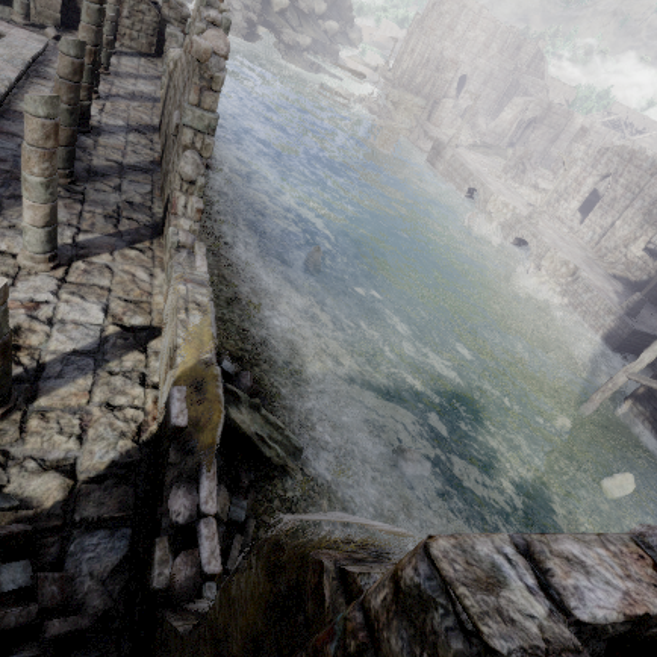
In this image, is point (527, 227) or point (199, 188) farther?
point (527, 227)

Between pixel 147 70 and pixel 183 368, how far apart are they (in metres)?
20.5

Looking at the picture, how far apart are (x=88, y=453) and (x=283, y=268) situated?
13.4 metres

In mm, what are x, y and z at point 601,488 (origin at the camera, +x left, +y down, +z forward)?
(-9170, 5361, 16881)

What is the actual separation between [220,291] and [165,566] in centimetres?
1074

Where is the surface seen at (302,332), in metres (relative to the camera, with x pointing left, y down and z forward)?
(0.94, 0.11, 16.45)

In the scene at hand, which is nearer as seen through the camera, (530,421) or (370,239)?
(530,421)

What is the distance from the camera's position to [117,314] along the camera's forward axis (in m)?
9.16

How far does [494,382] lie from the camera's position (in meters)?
19.7

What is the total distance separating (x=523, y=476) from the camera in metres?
15.9

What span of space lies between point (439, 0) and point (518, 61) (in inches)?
809

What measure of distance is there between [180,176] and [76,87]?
10.2 ft

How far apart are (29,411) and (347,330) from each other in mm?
12378

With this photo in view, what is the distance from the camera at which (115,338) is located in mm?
8683

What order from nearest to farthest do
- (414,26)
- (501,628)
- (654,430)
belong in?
1. (501,628)
2. (654,430)
3. (414,26)

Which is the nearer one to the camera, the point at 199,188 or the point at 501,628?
the point at 501,628

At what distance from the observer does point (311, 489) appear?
1122 cm

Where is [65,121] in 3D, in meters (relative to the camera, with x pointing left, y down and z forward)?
(6.07, -4.78, 10.81)

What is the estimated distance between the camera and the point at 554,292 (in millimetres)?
29084

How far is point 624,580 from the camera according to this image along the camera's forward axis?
1.39 metres

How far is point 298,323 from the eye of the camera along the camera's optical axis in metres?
16.8

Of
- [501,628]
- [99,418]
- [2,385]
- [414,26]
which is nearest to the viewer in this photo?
[501,628]

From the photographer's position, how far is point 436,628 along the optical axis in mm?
1201
